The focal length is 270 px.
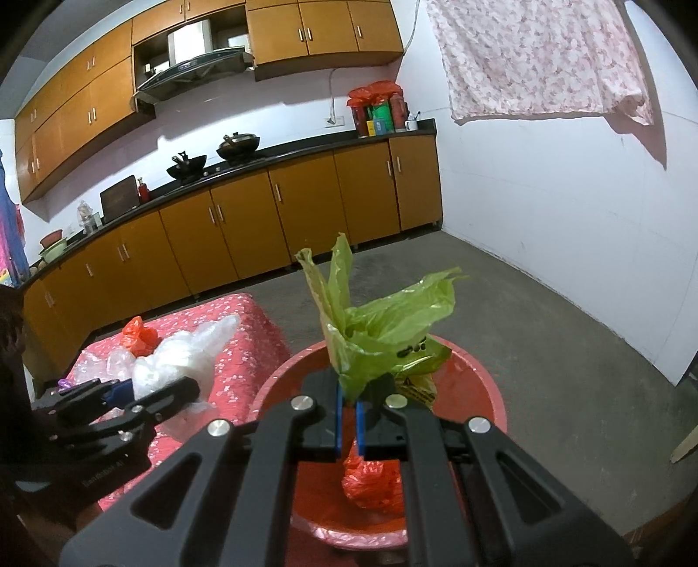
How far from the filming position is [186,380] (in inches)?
5.37

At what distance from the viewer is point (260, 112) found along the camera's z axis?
5.651 feet

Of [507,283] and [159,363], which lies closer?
[159,363]

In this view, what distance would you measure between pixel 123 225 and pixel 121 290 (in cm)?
49.1

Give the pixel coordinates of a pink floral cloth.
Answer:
[536, 57]

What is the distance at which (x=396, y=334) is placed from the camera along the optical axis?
0.095m

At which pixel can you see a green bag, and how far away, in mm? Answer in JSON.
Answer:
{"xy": [374, 331], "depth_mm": 101}

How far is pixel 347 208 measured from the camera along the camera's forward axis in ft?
5.599

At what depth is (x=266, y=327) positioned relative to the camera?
0.568 metres

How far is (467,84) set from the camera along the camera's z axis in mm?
1092

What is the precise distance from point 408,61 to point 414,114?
0.459 meters

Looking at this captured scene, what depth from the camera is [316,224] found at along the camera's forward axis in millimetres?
1697

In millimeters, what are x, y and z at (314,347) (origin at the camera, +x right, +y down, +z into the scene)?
(-45, 86, 357)

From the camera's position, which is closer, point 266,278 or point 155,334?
point 155,334

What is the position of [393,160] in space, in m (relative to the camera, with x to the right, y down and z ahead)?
(0.305, -0.818, 1.628)

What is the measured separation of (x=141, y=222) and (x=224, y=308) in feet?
4.733

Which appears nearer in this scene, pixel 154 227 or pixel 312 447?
pixel 312 447

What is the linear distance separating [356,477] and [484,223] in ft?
5.108

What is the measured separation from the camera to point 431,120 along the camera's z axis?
156.9 centimetres
